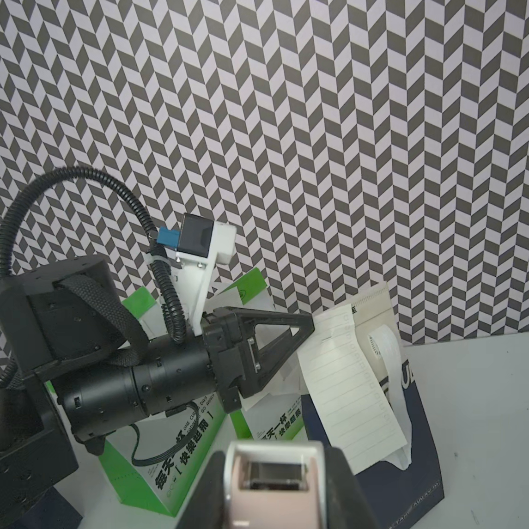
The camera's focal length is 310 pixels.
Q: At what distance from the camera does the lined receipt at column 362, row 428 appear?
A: 27.7 centimeters.
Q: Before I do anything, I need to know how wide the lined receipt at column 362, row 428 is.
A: 6.0 centimeters.
